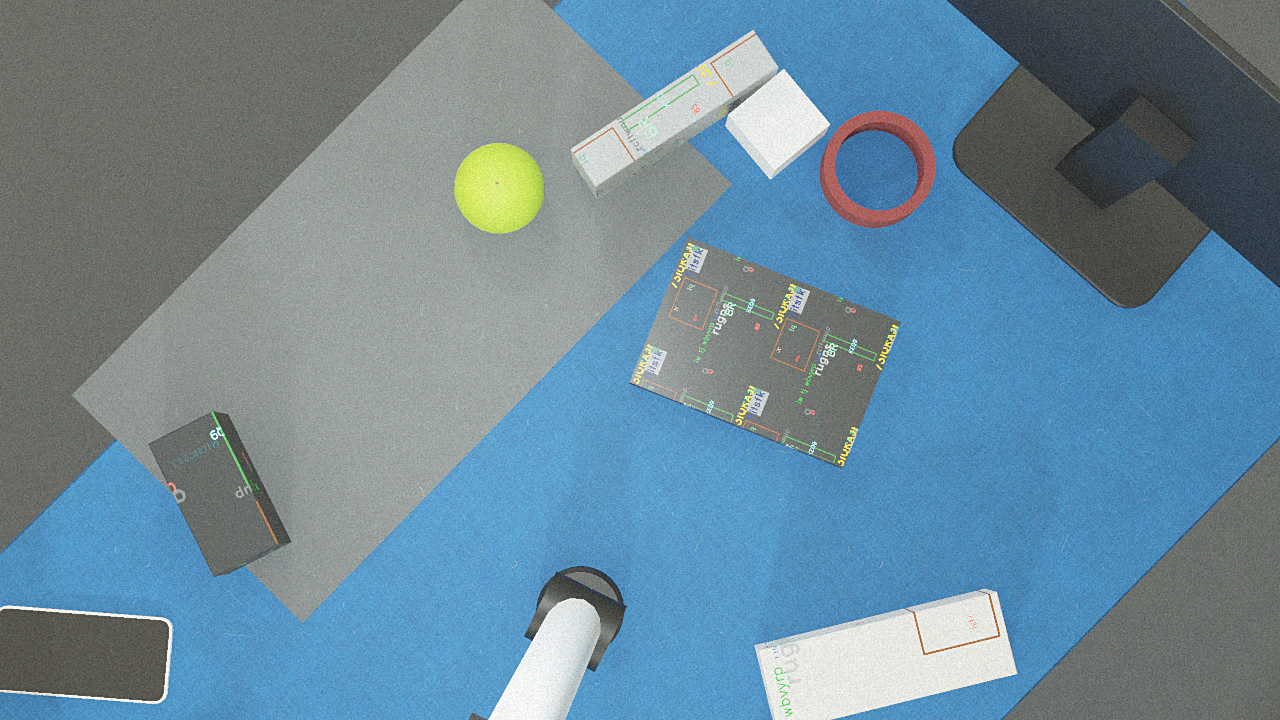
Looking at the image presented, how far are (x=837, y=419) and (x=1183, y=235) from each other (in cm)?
34.2

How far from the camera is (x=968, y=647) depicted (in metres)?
1.950

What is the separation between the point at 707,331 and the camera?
2002mm

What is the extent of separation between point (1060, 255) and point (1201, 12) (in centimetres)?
103.5

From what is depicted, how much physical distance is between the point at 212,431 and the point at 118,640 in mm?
210

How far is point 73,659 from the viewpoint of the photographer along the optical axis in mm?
2007

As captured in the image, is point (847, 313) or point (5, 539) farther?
point (5, 539)

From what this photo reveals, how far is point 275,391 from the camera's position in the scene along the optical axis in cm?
202.7

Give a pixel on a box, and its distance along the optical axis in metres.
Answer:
(887, 658), 1.949 metres

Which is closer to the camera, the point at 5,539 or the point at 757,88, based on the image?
the point at 757,88

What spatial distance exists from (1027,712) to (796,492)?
0.987 meters

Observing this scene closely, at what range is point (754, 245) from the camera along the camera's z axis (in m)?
2.036

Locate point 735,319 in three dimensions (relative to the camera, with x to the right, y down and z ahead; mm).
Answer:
(82, -35, 2003)

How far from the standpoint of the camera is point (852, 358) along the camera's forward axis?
2.001m

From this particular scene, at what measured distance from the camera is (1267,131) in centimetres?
162.4

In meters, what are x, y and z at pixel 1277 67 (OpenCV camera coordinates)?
(0.799, -0.367, 2.938)

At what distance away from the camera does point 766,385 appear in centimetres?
200.0

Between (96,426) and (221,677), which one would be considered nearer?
(221,677)
